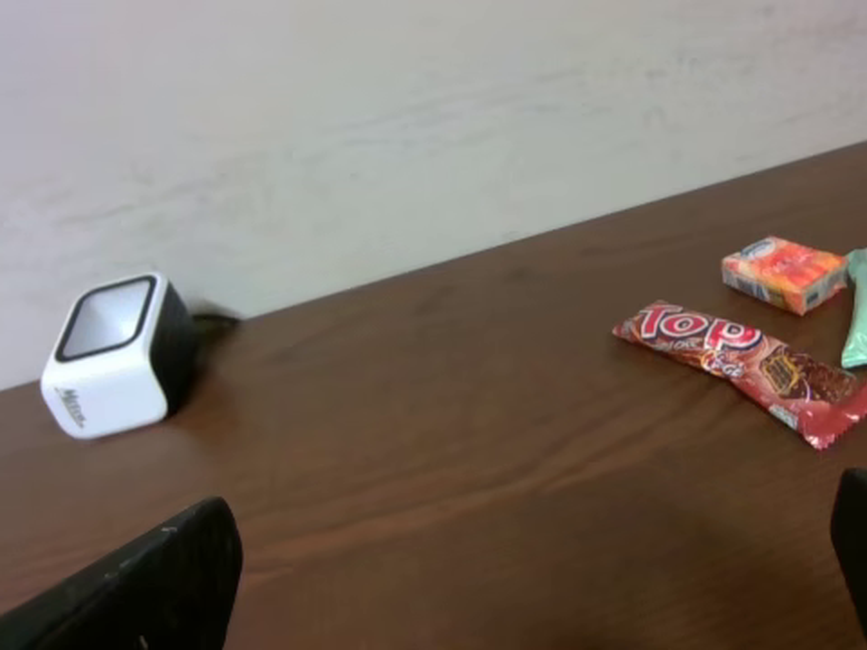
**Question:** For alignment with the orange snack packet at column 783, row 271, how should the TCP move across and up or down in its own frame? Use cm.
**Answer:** Right by 18.3 centimeters and down by 6.6 centimeters.

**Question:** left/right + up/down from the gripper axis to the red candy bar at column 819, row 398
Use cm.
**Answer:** Right by 16.0 centimeters and down by 9.6 centimeters.

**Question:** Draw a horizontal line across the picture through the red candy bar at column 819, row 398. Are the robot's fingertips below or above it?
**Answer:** Below.

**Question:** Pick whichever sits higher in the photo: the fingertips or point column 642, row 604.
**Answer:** The fingertips.

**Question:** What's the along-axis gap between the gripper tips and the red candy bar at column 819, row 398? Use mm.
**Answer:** 198 millimeters.

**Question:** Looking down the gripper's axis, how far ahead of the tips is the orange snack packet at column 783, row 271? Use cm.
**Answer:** 31.7 centimeters.

